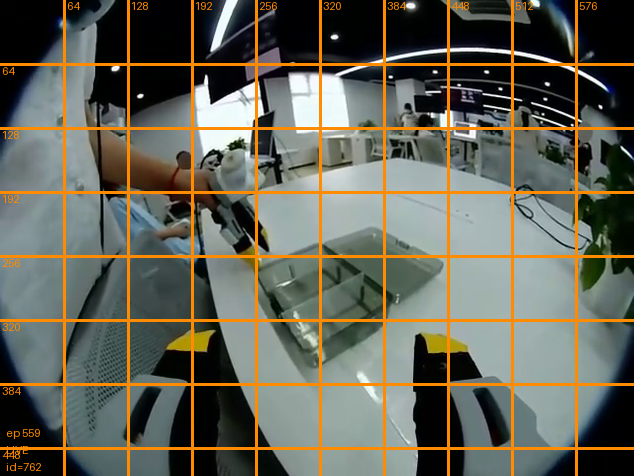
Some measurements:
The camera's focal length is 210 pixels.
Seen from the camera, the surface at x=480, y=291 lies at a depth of 0.247 m.
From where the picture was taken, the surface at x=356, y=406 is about 0.156 m away.
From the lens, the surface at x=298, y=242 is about 0.444 m away.
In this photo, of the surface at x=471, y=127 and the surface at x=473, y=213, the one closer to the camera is the surface at x=473, y=213.
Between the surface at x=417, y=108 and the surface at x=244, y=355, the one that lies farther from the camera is the surface at x=417, y=108.
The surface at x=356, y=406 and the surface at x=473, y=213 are 0.556 m apart.
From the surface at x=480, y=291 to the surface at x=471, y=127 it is 2.796 m.
